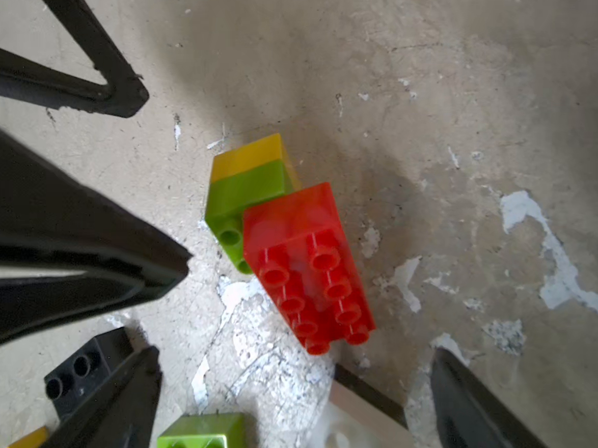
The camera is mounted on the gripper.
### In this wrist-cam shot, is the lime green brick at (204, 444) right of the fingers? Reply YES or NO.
NO.

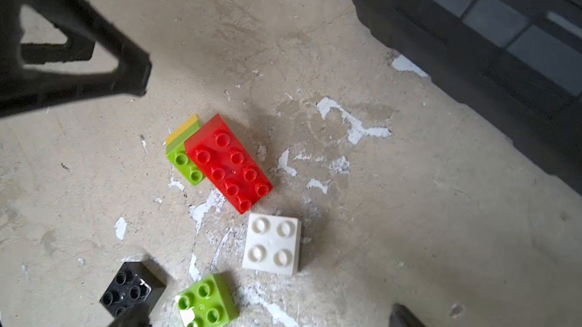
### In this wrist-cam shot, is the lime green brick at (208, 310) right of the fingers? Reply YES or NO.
NO.

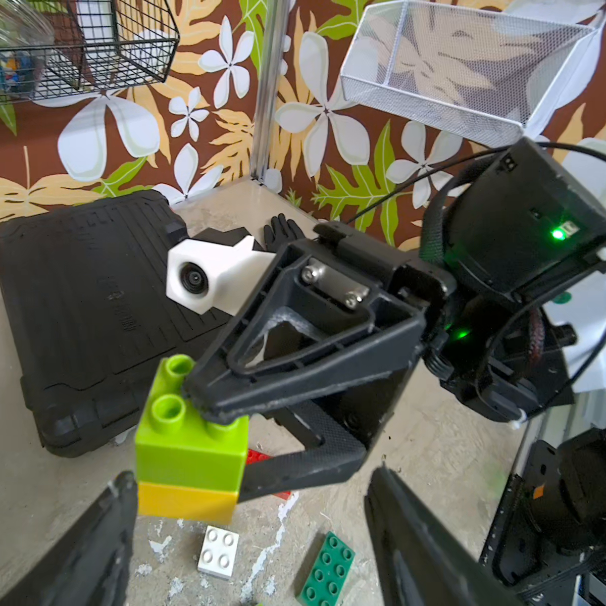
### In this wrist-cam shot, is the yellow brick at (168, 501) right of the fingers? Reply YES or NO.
NO.

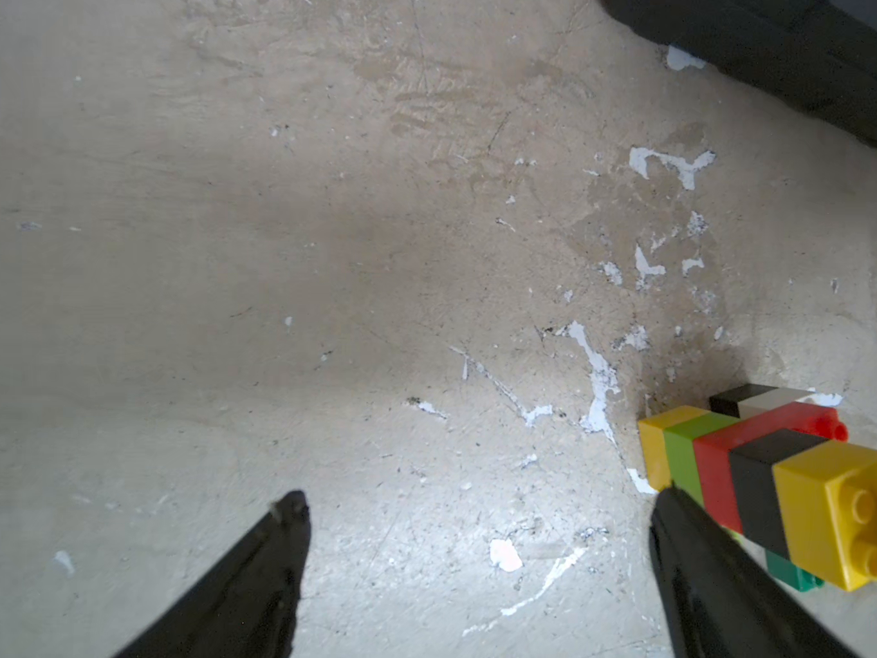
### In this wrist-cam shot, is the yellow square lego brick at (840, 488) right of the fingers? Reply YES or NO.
YES.

